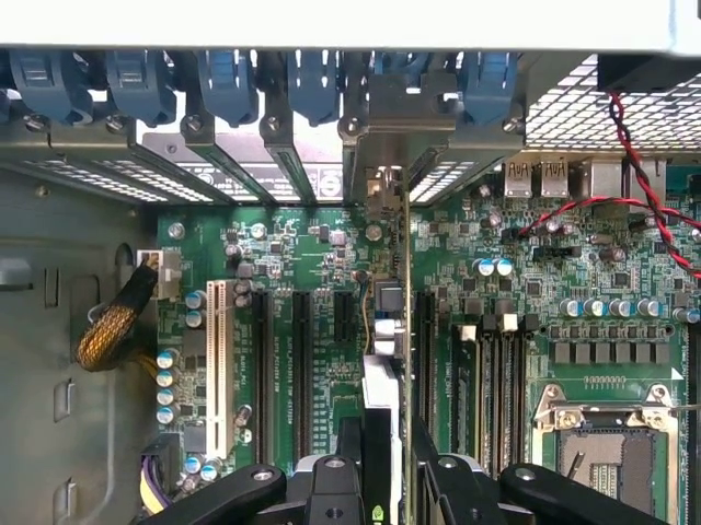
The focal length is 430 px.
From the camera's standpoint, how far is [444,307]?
22.1 centimetres

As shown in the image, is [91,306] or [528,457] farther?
[528,457]

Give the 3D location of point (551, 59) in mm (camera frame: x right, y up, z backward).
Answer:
(49, 51, -104)

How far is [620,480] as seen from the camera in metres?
0.220

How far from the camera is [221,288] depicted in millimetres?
206

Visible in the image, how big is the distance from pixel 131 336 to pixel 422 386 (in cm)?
14.4

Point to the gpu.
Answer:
[380, 329]

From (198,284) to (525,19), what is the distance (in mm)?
189

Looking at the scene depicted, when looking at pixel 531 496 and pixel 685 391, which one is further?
pixel 685 391

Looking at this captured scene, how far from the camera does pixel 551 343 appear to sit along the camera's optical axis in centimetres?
22.2

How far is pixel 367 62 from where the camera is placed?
4.17 inches

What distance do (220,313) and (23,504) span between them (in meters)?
0.098

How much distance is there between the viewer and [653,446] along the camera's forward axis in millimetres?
221

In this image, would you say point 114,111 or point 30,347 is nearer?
point 114,111

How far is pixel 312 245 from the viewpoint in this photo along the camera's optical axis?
22.0 centimetres

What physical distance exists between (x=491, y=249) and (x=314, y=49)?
17.2 centimetres

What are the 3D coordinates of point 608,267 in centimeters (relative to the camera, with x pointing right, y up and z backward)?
(13.5, 0.0, -22.3)

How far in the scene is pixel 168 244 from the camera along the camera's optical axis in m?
0.219
